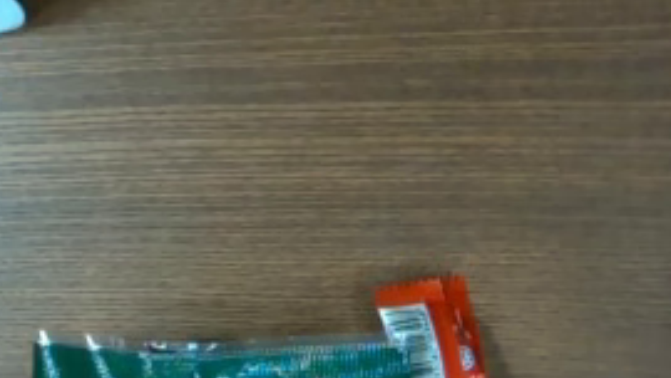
In camera coordinates, the spot at pixel (386, 73) has a depth of 29 cm.
From the lens, the spot at pixel (329, 314) is about 29 cm away.
The estimated depth of the spot at pixel (192, 180) from the camera is 29 cm.
The spot at pixel (45, 329) appears at a camera distance of 29 cm.
In camera coordinates, the spot at pixel (3, 297) has a depth of 29 cm.
Seen from the camera, the spot at pixel (63, 237) lies at a depth of 29 cm.
